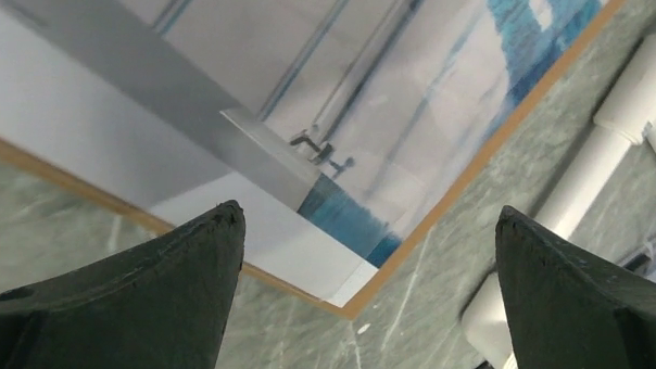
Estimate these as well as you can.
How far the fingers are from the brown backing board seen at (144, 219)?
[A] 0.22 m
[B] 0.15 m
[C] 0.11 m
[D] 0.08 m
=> [D] 0.08 m
